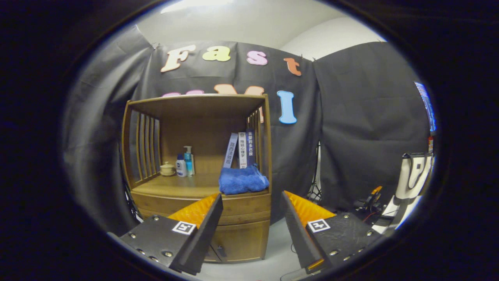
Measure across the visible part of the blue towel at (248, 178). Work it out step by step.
Actual size: about 16.3 cm
Edge pixels: (218, 182), (266, 176)
Size in pixels = sqrt((266 - 218)^2 + (182 - 176)^2) = 48 px
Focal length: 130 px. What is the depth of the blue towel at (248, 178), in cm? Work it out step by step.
Distance from the camera = focal length * actual size / size in pixels = 130 * 16.3 / 48 = 44.1 cm
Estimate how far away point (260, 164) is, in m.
0.516
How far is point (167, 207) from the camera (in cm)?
31.4
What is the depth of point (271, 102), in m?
0.891
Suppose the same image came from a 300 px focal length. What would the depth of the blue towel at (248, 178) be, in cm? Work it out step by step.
Distance from the camera = focal length * actual size / size in pixels = 300 * 16.3 / 48 = 101.9 cm
